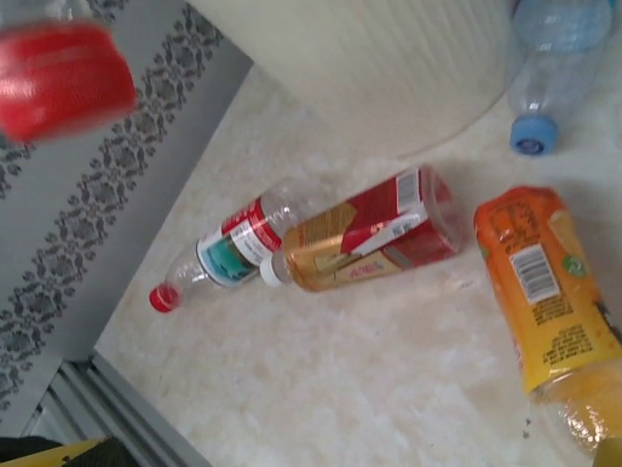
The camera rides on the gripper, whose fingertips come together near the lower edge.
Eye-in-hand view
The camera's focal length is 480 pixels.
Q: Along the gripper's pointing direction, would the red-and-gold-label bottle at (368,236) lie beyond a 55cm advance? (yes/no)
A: No
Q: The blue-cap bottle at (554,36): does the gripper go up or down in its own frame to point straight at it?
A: Up
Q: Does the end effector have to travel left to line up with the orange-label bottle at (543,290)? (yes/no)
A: No
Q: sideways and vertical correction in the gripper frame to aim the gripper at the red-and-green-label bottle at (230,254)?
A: 122mm left, then 106mm down
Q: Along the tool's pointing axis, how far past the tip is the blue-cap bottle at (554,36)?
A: About 339mm
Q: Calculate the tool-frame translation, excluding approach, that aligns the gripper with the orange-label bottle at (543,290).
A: 106mm right, then 47mm down
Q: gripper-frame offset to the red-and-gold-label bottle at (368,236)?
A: 10mm right, then 52mm down, then 269mm forward
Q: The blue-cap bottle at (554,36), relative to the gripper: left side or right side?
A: Right
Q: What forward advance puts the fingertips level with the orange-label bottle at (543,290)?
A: About 169mm
